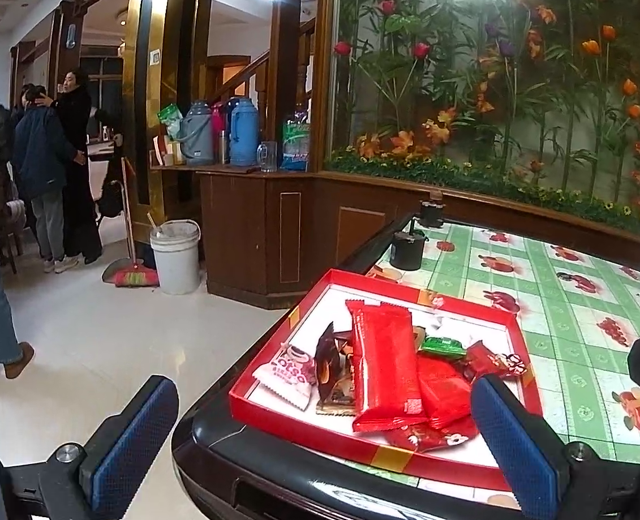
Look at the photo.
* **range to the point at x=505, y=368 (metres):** 0.29
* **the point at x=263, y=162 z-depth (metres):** 1.67
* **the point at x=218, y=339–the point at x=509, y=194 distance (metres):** 1.50
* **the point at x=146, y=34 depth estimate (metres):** 1.64
